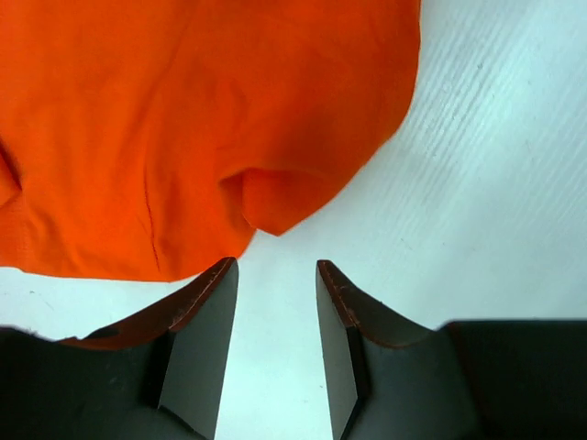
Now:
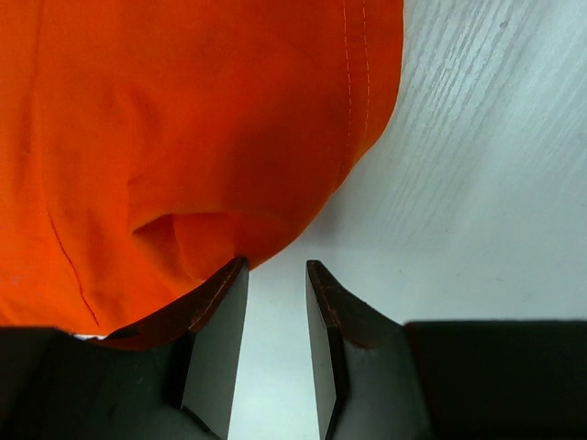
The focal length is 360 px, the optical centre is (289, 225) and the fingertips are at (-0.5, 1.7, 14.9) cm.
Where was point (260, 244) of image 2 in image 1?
[305, 201]
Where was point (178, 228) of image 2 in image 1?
[247, 184]
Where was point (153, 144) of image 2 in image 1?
[240, 123]
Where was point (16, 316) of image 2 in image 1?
[82, 263]
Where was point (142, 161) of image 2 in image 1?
[230, 135]
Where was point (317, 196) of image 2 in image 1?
[351, 169]
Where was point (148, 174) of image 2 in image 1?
[232, 144]
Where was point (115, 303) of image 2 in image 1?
[175, 252]
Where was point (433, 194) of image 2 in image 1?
[430, 178]
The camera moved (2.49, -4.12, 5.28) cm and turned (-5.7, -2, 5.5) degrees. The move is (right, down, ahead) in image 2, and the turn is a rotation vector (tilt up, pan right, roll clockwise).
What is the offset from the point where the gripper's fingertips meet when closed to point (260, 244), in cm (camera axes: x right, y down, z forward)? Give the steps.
Same point in image 1: (305, 201)
Lens distortion: small
Corrected for the turn = (305, 201) rotated by (5.7, 2, -5.5) degrees = (314, 163)
Parallax in y = 163 - 244 = -81 px
Pixels from centre = 163 - 225 = -62 px
Depth = (focal length · move down - pixels from centre · move ahead) / parallax = (360 · (-4.12) - (-62) · 5.28) / (-81) = (-1483.2 - (-327.36)) / (-81) = -1155.84 / (-81) = 14.3 cm
Right of the camera = (x - centre x) · depth / focal length = (260 - 289) · 14.3 / 360 = -1.2 cm
Down from the camera = (y - centre y) · depth / focal length = (244 - 225) · 14.3 / 360 = 0.8 cm
Offset = (right, down, depth) - fingertips = (-1.2, 0.8, 14.3) - (-0.5, 1.7, 14.9) = (-0.7, -0.9, -0.6) cm
Between the fingers? maybe
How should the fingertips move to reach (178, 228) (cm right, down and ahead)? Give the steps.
Same point in image 1: (247, 184)
Lens distortion: small
Corrected for the turn = (247, 184) rotated by (5.7, 2, -5.5) degrees = (254, 151)
Parallax in y = 151 - 228 = -77 px
Pixels from centre = 151 - 225 = -74 px
Depth = (focal length · move down - pixels from centre · move ahead) / parallax = (360 · (-4.12) - (-74) · 5.28) / (-77) = (-1483.2 - (-390.72)) / (-77) = -1092.48 / (-77) = 14.2 cm
Right of the camera = (x - centre x) · depth / focal length = (178 - 289) · 14.2 / 360 = -4.4 cm
Down from the camera = (y - centre y) · depth / focal length = (228 - 225) · 14.2 / 360 = 0.1 cm
Offset = (right, down, depth) - fingertips = (-4.4, 0.1, 14.2) - (-0.5, 1.7, 14.9) = (-3.9, -1.6, -0.7) cm
Between the fingers? maybe
